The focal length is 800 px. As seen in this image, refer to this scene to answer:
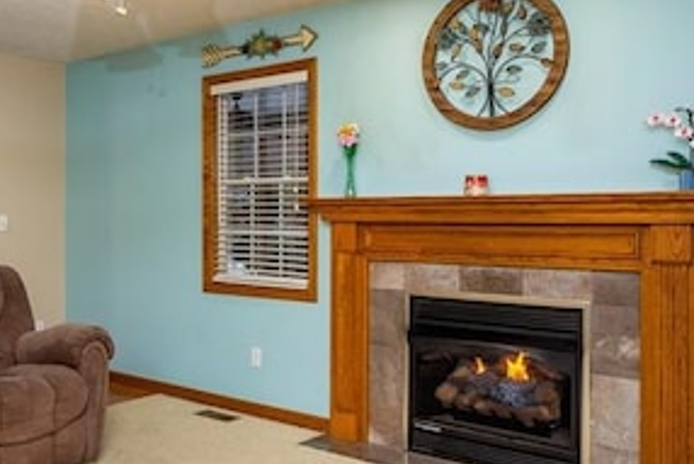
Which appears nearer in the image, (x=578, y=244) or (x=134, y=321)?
(x=578, y=244)

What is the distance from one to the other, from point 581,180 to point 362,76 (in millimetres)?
1320

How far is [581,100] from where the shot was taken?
3981 millimetres

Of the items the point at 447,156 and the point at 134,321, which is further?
the point at 134,321

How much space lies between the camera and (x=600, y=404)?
155 inches

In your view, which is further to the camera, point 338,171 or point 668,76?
point 338,171

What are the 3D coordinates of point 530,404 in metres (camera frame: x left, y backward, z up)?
(-0.86, -4.20, -0.84)

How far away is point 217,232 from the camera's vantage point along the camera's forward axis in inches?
208

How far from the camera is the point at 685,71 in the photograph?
3732mm

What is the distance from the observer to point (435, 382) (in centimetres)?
445

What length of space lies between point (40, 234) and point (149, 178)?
1.07 m

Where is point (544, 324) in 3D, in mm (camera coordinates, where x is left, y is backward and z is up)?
(-903, -4091, -435)

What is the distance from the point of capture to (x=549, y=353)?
4.10m

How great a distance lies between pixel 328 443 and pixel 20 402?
1.77 metres

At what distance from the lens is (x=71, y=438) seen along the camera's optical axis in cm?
365

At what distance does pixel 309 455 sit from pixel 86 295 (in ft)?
8.49

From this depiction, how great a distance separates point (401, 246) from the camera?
442 cm

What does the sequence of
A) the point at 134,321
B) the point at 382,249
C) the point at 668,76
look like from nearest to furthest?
the point at 668,76, the point at 382,249, the point at 134,321

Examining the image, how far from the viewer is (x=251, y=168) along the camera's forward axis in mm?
5158

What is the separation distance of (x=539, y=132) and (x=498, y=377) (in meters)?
1.24

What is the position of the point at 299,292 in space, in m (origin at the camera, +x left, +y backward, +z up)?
(0.30, -4.86, -0.37)

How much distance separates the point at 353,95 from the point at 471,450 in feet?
6.57

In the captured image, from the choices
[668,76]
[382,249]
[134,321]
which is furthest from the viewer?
[134,321]
